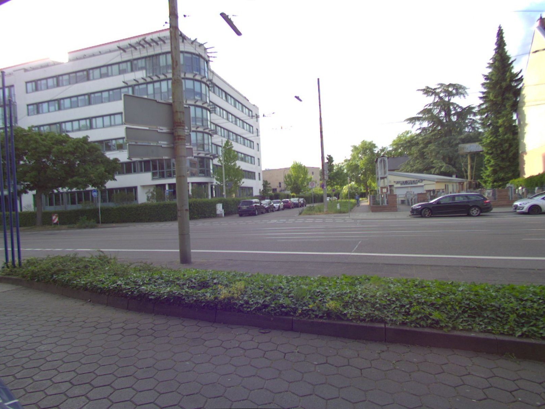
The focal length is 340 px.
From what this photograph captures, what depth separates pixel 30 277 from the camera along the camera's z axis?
670 centimetres

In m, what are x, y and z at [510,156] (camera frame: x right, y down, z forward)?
(26.54, -5.23, 39.60)

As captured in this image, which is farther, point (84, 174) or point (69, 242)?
point (84, 174)

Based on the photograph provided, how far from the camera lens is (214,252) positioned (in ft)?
39.2

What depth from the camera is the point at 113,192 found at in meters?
42.7

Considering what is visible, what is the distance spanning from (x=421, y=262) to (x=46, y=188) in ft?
108

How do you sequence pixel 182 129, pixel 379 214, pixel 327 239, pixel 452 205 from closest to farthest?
pixel 182 129 → pixel 327 239 → pixel 452 205 → pixel 379 214

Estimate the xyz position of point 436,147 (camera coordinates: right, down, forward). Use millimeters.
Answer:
(33264, -11288, 71289)

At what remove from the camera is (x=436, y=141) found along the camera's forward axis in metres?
74.2

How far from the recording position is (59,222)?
35.2 m

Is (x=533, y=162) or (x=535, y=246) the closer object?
(x=535, y=246)

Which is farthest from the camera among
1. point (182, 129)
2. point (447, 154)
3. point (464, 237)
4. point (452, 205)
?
point (447, 154)

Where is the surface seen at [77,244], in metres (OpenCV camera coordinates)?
(-9.96, 1.99, 16.76)

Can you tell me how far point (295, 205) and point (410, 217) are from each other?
31890 millimetres

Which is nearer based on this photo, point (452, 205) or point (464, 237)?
point (464, 237)

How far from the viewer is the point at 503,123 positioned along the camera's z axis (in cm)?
3897

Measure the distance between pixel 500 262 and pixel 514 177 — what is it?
38.3 m

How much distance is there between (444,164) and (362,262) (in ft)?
218

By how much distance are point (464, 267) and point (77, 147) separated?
31.3 meters

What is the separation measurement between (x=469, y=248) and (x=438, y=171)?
205 ft

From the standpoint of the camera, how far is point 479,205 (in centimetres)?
2288

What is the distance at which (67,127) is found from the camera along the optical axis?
44533mm

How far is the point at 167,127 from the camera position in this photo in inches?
360
